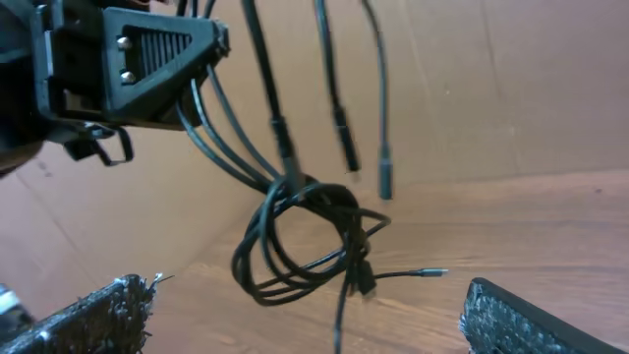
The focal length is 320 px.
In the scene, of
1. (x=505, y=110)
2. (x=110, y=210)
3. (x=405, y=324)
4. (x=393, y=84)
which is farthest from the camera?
(x=110, y=210)

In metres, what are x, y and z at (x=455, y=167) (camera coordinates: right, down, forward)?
(0.344, -0.019, 0.761)

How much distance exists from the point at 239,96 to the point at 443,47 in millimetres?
677

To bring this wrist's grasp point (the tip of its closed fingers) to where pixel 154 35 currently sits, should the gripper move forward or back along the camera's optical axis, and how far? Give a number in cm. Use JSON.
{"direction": "forward", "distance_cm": 9.4}

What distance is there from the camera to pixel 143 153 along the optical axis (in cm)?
95.8

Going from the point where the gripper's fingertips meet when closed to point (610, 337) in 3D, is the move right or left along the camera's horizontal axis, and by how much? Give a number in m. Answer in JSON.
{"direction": "right", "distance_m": 0.338}

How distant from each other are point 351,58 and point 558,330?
781 mm

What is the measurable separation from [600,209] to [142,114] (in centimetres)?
66.9

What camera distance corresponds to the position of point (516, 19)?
0.56 metres

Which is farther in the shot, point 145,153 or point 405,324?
point 145,153

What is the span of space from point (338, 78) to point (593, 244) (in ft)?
2.00

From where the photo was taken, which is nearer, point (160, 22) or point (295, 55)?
point (160, 22)

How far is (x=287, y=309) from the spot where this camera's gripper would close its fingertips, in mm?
589

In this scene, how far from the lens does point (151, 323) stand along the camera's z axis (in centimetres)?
80.6

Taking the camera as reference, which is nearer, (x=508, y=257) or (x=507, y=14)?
(x=508, y=257)

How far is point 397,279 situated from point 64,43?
56.1cm

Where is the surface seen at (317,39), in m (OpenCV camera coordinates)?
(0.015, -0.341, 0.801)

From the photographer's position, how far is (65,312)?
2.70 inches

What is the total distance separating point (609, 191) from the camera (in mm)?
546

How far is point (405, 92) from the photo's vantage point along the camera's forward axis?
741 mm

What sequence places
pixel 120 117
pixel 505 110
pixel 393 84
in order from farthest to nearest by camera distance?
pixel 393 84
pixel 505 110
pixel 120 117

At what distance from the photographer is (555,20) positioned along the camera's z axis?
52.9cm

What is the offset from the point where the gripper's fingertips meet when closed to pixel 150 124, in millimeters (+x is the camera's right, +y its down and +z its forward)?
(-110, -70, 122)

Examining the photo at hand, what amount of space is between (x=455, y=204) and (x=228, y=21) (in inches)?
31.73

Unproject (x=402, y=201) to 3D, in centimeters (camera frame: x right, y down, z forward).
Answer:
(22.9, 6.5, 80.7)

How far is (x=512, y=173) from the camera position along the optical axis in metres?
0.69

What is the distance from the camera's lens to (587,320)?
384 mm
